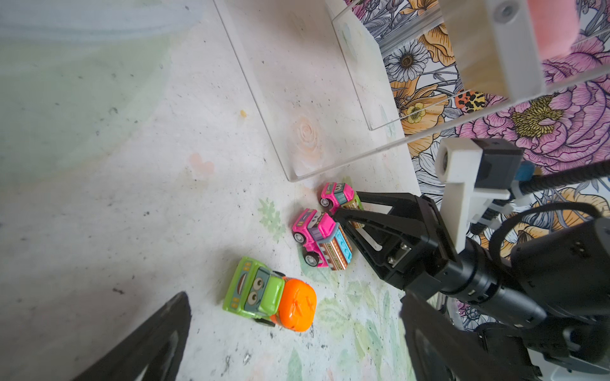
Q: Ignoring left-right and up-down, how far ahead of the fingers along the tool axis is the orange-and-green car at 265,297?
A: 1.8 cm
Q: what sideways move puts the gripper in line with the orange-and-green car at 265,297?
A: 1.6 cm to the left
